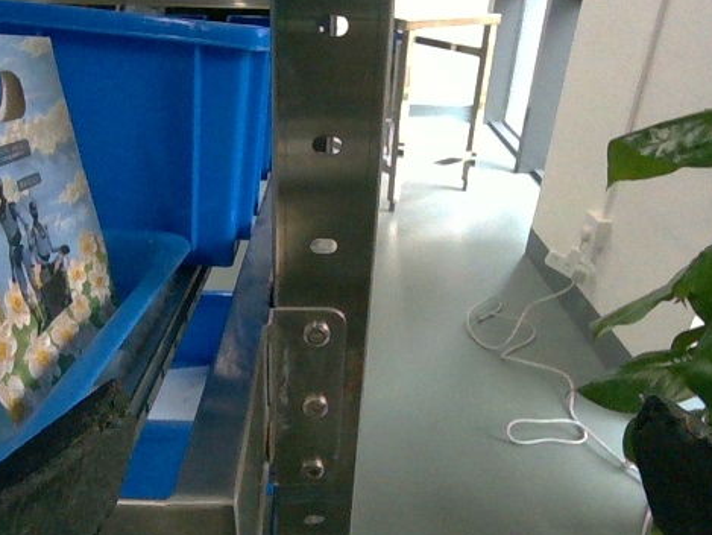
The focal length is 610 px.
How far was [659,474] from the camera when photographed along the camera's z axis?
0.305 feet

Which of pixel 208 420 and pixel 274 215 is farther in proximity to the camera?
pixel 274 215

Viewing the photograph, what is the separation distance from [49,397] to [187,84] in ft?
0.75

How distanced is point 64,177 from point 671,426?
286 millimetres

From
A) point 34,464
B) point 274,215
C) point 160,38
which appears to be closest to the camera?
point 34,464

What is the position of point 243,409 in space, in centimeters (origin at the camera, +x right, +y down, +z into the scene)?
(-4.4, 5.6, 23.8)

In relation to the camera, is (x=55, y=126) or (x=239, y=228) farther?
(x=239, y=228)

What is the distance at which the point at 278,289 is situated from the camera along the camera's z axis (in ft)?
0.97

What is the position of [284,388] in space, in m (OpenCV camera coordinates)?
(-0.038, 0.064, 0.321)

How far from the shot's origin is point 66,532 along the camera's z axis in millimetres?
77

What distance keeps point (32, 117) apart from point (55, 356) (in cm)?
10.8

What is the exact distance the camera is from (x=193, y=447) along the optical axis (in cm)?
21.4

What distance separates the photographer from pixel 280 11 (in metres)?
0.23

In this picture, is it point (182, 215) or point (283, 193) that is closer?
point (283, 193)

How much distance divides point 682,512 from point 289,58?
21.0 cm

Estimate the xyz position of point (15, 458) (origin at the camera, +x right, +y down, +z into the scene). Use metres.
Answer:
(-0.043, 0.024, 0.074)

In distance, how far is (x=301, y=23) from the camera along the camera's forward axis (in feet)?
0.78

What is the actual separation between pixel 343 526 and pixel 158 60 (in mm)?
317

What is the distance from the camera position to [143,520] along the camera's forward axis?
18.8 cm

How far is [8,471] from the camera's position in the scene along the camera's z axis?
7.1 centimetres

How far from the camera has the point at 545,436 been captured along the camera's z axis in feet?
4.58

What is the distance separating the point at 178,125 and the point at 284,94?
170 millimetres

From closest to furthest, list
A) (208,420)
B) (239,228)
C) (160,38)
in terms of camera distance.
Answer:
(208,420) → (160,38) → (239,228)
